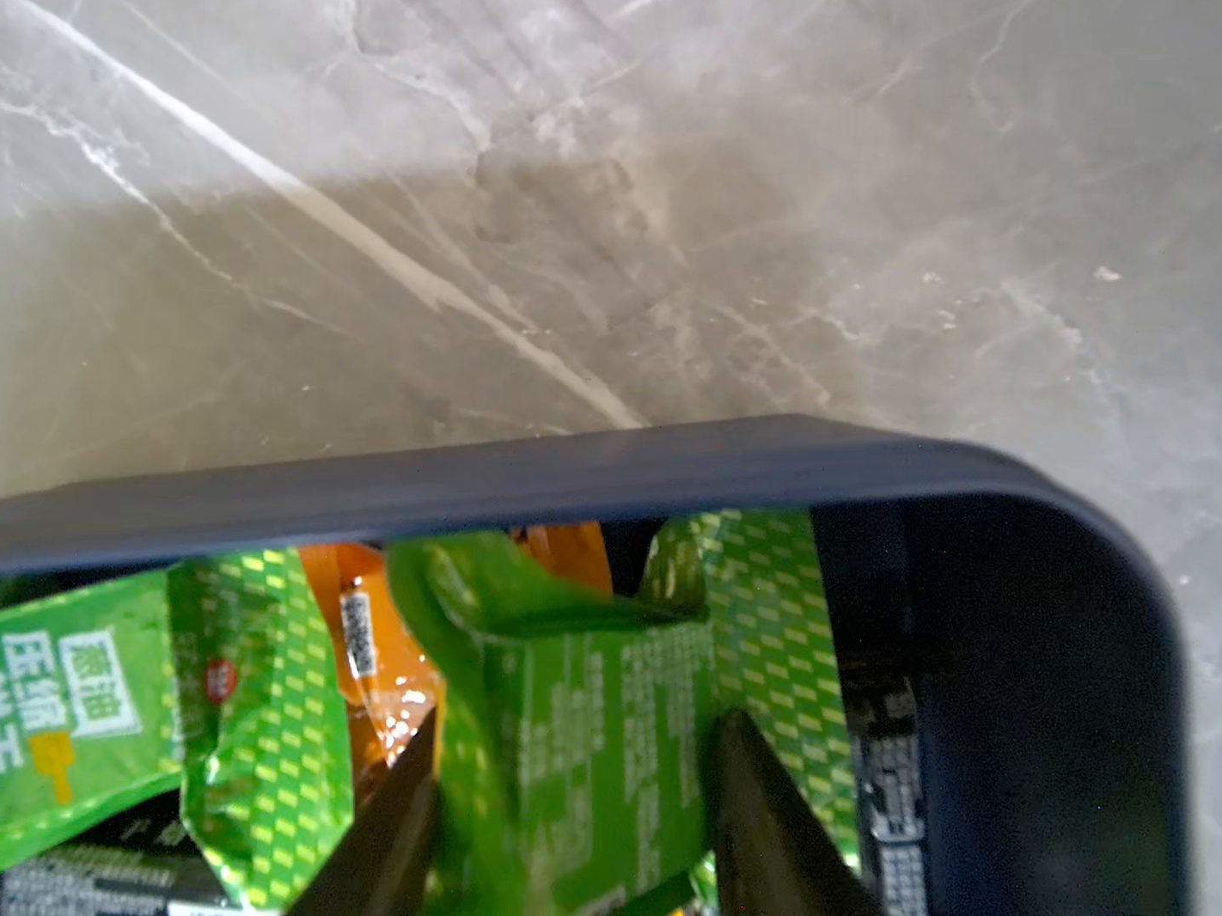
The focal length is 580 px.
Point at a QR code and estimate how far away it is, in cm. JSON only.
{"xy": [357, 603], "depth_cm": 9.7}
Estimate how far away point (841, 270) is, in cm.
11.5
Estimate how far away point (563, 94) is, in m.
0.116
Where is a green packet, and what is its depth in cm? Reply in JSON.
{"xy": [528, 767], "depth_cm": 6.0}
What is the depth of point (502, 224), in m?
0.117
